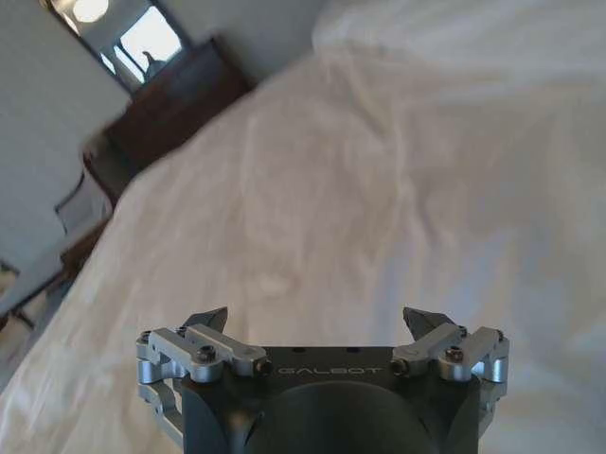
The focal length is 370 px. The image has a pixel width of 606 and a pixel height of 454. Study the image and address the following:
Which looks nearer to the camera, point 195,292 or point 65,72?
point 195,292

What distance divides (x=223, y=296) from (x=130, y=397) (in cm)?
16.8

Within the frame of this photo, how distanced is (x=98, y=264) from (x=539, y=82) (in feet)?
3.408

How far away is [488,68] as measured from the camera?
0.477 meters

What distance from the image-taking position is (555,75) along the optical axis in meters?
0.383

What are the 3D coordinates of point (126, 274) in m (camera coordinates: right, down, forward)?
(-0.363, 0.095, 0.782)

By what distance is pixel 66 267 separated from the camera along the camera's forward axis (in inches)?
69.65

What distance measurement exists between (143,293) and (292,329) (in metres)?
0.392

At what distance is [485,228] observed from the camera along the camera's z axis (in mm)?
302

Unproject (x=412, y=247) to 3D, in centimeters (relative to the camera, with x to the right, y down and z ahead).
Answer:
(10.3, 1.6, 33.6)

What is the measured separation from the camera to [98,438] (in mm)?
440

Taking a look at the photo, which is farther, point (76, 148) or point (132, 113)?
point (76, 148)

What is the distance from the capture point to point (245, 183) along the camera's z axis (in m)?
0.735

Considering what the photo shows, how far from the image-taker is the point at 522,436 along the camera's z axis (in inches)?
7.96

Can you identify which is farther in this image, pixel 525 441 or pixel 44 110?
pixel 44 110

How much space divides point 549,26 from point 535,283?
0.945 feet

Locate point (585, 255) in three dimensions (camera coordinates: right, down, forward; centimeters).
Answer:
(18.8, 1.7, 24.0)

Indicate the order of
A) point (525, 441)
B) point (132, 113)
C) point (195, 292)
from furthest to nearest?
point (132, 113), point (195, 292), point (525, 441)

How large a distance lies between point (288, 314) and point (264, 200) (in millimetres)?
276

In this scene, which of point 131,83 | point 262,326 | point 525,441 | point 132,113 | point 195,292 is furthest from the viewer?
point 131,83

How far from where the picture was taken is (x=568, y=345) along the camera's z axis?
0.703 feet

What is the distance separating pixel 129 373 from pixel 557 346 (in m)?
0.500

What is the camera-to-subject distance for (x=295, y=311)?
0.393m
